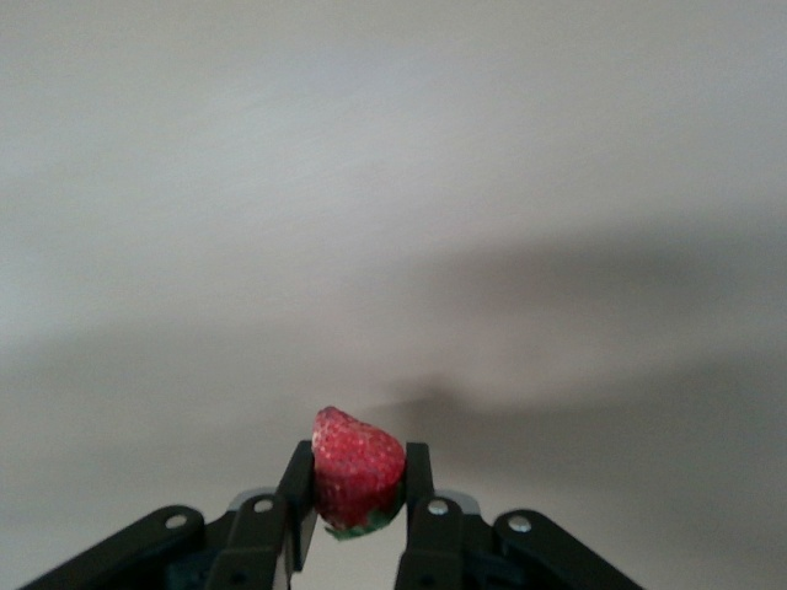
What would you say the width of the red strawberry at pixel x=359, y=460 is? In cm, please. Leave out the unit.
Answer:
2.5
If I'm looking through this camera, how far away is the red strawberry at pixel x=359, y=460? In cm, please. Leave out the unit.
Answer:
13.4
